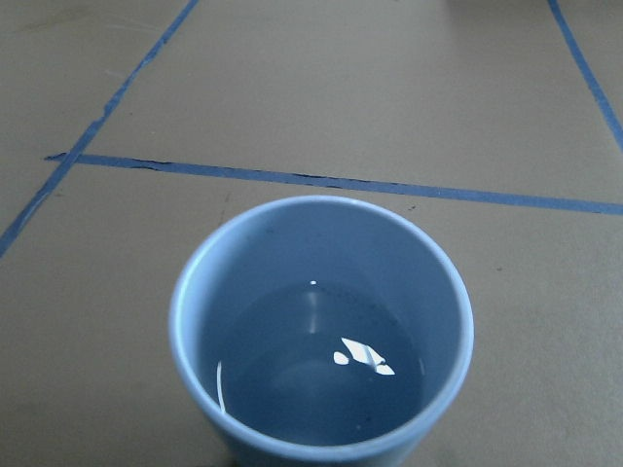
1. Where along the depth axis is point [462, 185], counting from the camera in cm?
30.7 centimetres.
2. If you stretched a string from point [154, 55] straight to point [282, 352], how long would it be in cm?
33.6 centimetres.
3. distance camera point [307, 19]
In cm, please.
47.8 centimetres.
4. Taking depth into account, what's the distance between point [462, 185] and point [56, 274] in cm?
25.9 centimetres.
5. Point [154, 55] or point [56, 274]: which one is farther away from the camera?
Point [154, 55].
6. Is it point [282, 352] or point [320, 31] that's closer to the camera?
Point [282, 352].
7. Estimate the distance from the camera to point [532, 413]. In cm, please.
20.5 centimetres.
